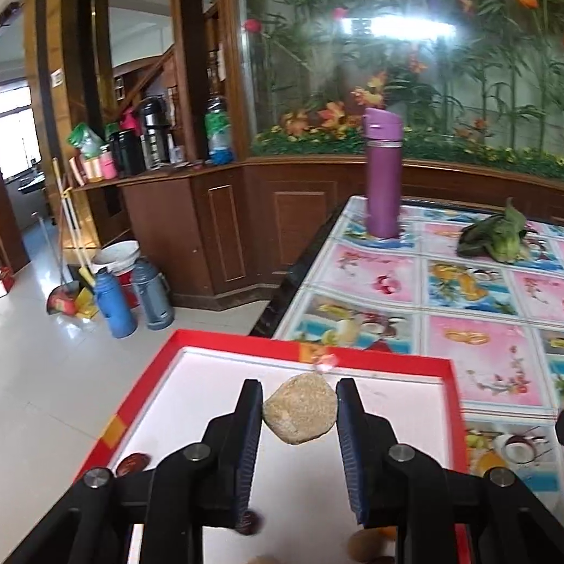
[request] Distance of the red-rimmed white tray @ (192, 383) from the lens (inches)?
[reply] 11.5 in
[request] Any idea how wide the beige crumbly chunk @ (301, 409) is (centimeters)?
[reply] 2.5 cm
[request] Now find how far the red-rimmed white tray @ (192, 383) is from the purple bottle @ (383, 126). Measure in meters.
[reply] 0.448 m
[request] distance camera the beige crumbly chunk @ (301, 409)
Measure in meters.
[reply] 0.110 m
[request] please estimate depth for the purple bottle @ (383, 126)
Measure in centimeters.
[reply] 45.6 cm
